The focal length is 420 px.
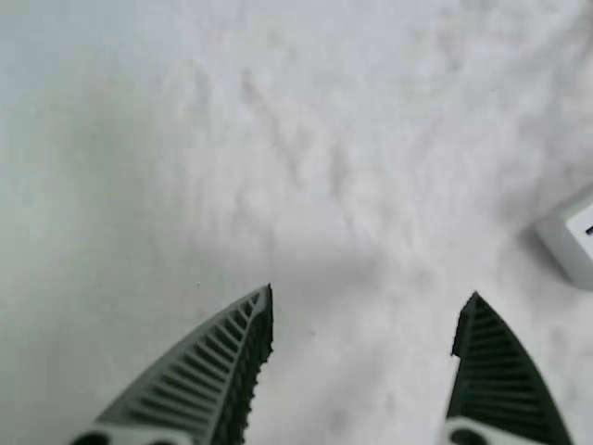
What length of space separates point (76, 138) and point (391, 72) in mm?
122

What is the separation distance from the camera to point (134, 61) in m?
0.164

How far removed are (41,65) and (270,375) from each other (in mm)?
151

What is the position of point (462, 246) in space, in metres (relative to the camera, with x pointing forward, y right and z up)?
(0.141, 0.058, -0.010)

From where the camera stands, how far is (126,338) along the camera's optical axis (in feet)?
0.519

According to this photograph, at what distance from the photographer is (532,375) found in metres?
0.090

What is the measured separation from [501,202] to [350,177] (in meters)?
0.050

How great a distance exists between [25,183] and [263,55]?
10.7 cm

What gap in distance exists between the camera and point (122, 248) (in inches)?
6.31

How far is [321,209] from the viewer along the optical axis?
0.149 m

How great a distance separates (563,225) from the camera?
134mm

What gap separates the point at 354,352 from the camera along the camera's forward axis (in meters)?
0.144

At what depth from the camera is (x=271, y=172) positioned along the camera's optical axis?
0.153 metres

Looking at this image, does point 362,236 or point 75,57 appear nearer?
point 362,236

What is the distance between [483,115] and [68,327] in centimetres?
16.9

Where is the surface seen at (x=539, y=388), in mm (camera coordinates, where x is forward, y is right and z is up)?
(86, 51, -35)

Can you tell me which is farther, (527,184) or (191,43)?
(191,43)

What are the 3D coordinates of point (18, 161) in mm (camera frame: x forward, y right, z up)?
(170, -108, 22)

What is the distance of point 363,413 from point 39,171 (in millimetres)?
152

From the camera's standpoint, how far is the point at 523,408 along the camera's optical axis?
8.2 centimetres
